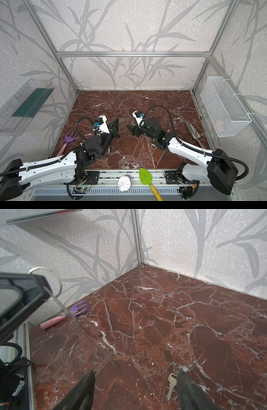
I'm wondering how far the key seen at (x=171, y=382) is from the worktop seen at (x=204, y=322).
210 mm.
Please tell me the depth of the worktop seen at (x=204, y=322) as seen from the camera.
365 mm.
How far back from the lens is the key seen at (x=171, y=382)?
267 mm.
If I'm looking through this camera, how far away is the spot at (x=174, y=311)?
419 mm.
